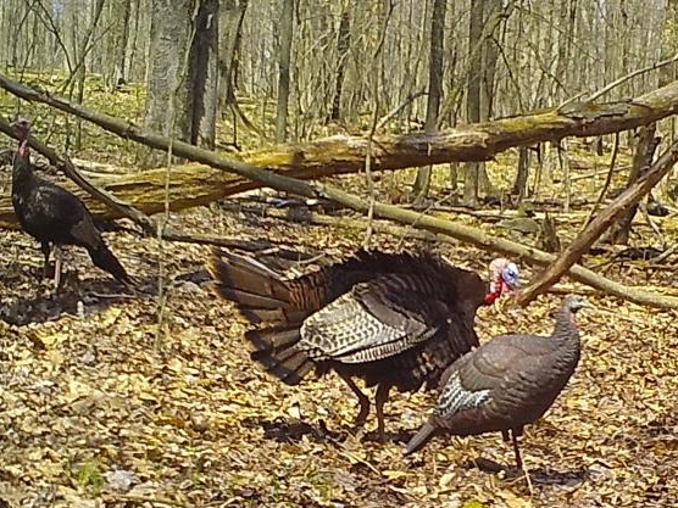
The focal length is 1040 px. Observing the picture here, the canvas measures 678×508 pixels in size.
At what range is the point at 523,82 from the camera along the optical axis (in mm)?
29108

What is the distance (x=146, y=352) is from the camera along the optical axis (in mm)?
7940

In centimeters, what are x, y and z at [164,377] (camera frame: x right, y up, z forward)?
(-127, -89, 753)

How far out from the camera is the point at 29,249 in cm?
1013

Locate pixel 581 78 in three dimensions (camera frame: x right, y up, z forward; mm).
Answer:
(6569, 4768, 28481)

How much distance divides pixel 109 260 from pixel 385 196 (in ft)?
28.1

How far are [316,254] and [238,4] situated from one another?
13.0 meters

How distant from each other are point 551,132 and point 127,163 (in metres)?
6.71

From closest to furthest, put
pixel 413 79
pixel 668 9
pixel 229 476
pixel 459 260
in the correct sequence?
pixel 229 476, pixel 459 260, pixel 668 9, pixel 413 79

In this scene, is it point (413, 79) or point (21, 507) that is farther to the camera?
point (413, 79)

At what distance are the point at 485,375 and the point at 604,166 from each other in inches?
832

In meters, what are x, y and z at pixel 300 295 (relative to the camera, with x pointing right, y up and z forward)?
(-0.25, -0.27, 6.76)

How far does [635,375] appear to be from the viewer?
29.3ft

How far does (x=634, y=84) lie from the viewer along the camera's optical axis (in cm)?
2920

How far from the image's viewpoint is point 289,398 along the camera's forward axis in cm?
779

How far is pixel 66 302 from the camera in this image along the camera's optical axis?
8.66 metres

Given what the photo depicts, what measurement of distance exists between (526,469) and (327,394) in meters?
2.12

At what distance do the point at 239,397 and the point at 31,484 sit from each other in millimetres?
2594

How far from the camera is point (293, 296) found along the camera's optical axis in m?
6.76

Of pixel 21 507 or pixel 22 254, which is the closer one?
pixel 21 507

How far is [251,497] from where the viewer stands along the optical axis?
550 centimetres

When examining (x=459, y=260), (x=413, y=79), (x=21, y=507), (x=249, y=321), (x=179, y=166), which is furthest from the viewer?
(x=413, y=79)

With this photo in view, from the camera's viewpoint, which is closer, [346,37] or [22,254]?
[22,254]
